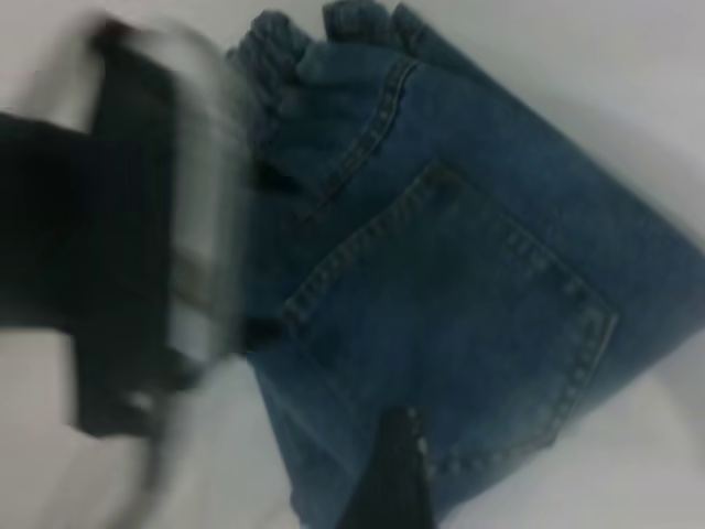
(1) Distance of the point at (x=600, y=129) from camera < 700 mm?
Solution: Yes
(2) Camera-to-point at (x=85, y=488) range?
Solution: 486 mm
(3) Now find how far the point at (x=85, y=488) is from the point at (x=87, y=22).
Solution: 345 mm
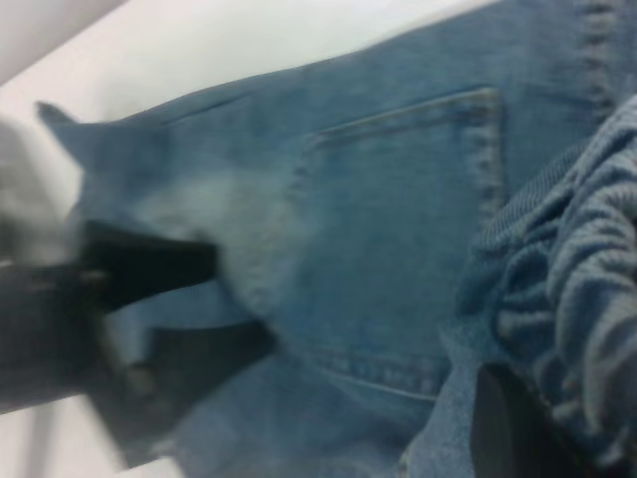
(4) Distance of the point at (x=191, y=71) from camera < 200 mm?
Solution: No
(5) Camera-to-point at (x=100, y=92) range?
Solution: 478 mm
(6) Now find how far the point at (x=142, y=62) is from the point at (x=21, y=109).
Solution: 219 mm
